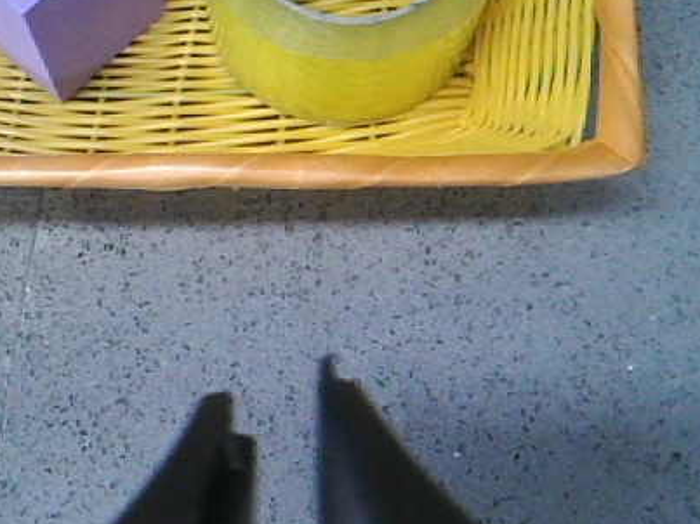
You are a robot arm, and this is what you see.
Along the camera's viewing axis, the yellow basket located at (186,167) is 25.9 centimeters out.
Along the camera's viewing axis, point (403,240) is 32.7 centimeters out.
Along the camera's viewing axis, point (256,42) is 29.3 centimeters out.
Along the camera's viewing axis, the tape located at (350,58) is 28.8 centimeters out.
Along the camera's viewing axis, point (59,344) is 30.5 centimeters out.
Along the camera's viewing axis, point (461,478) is 29.8 centimeters out.
